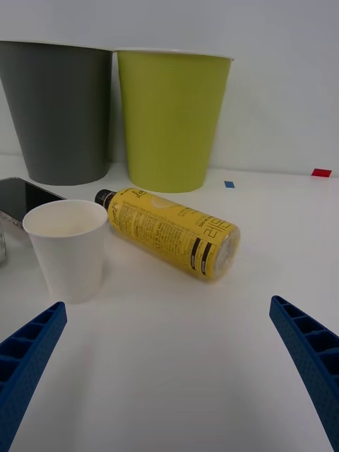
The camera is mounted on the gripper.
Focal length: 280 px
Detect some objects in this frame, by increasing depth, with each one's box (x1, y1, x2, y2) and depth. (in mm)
- white paper cup: [23, 200, 107, 302]; 218 mm
- yellow bottle: [95, 188, 240, 280]; 283 mm
- black smartphone: [0, 177, 64, 228]; 384 mm
- green bucket: [118, 50, 232, 192]; 432 mm
- dark gray bucket: [0, 42, 112, 185]; 437 mm
- blue square: [225, 181, 235, 189]; 586 mm
- red square: [311, 168, 331, 177]; 677 mm

